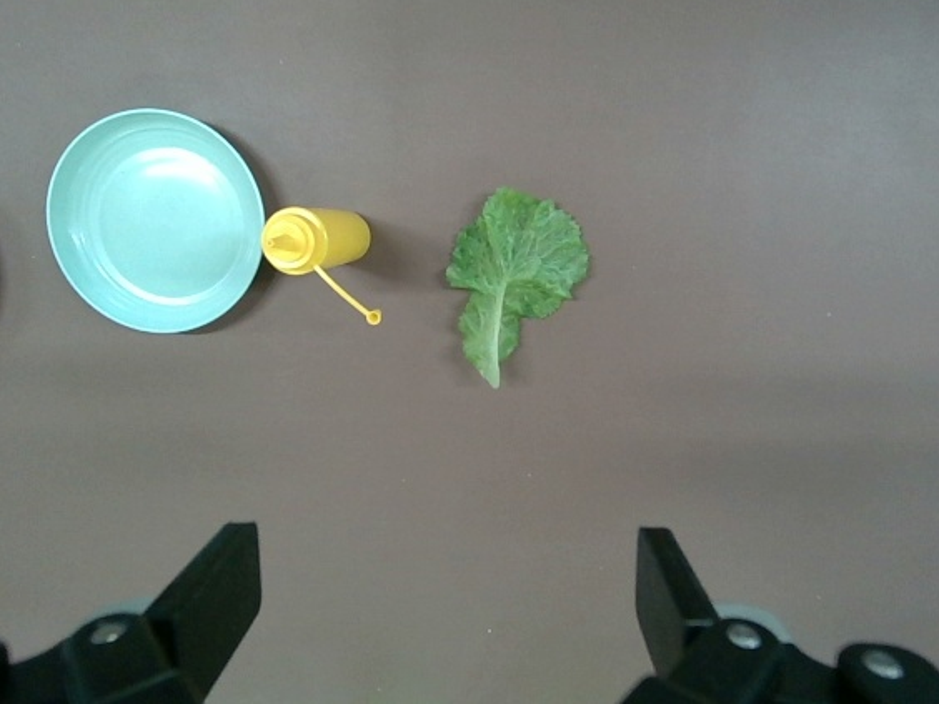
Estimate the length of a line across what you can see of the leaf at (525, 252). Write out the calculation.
Real size ~ 14.1 cm
Edge pixels: (461, 332), (561, 210)
Size in pixels = sqrt((561 - 461)**2 + (332 - 210)**2) = 158 px
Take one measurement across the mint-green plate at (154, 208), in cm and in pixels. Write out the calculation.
Real size ~ 19.9 cm
Edge pixels: (155, 110), (155, 332)
Size in pixels = 332 - 110 = 222 px
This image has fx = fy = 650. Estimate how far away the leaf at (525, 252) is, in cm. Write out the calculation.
Distance = focal length * real size / size in pixels = 650 * 14.1 / 158 = 58.0 cm
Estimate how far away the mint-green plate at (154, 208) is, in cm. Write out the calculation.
Distance = focal length * real size / size in pixels = 650 * 19.9 / 222 = 58.3 cm
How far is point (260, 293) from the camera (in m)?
0.603
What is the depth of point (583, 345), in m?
0.600
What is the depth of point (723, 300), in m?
0.589
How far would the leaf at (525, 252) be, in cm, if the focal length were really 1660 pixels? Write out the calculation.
Distance = focal length * real size / size in pixels = 1660 * 14.1 / 158 = 148.1 cm
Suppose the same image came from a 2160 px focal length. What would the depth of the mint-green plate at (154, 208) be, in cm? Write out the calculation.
Distance = focal length * real size / size in pixels = 2160 * 19.9 / 222 = 193.6 cm
